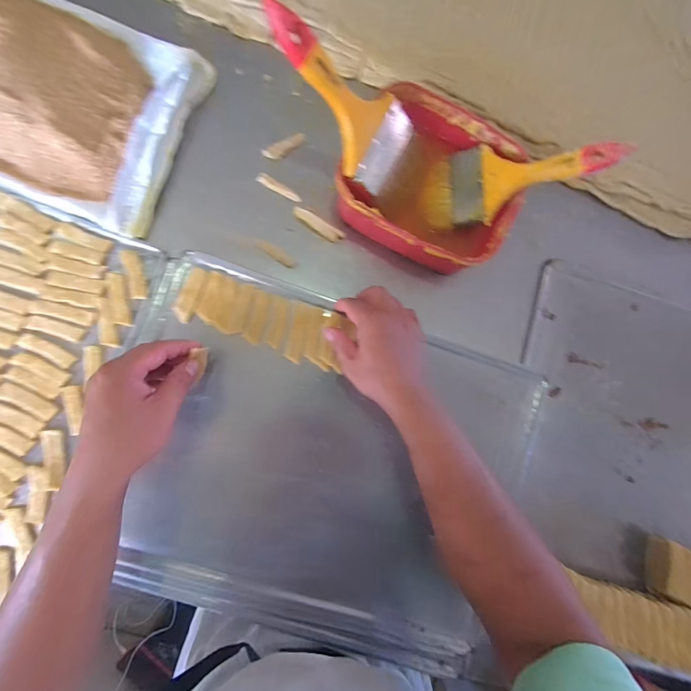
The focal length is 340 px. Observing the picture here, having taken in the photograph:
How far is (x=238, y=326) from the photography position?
0.380 metres

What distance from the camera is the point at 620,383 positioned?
1.497 feet

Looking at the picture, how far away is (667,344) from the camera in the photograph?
1.522 ft

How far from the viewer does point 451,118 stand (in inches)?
15.61

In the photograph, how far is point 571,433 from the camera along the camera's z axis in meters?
0.446

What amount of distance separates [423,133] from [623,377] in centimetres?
41.5

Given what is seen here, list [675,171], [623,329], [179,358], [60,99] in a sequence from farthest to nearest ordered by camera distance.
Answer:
[675,171] > [623,329] > [60,99] > [179,358]

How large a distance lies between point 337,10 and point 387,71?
3.62 inches

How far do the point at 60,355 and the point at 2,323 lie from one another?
6.9 centimetres

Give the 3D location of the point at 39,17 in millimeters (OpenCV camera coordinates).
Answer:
(-332, -356, 367)

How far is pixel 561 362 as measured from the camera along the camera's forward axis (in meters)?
0.446

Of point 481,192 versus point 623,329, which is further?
point 623,329

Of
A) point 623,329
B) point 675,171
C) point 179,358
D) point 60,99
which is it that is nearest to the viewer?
point 179,358

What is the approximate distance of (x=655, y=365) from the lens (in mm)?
462

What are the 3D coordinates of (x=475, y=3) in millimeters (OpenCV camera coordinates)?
(174, -460, 454)

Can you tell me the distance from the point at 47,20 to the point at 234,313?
377 mm

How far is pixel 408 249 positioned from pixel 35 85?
0.433 meters

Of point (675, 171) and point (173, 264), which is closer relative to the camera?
point (173, 264)

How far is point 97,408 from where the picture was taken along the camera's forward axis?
0.258 metres

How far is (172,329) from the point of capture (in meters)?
0.369

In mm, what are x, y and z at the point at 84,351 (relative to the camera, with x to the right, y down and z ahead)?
(-290, 7, 376)

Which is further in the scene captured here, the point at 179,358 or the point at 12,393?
the point at 12,393

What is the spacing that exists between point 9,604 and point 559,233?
0.660 metres
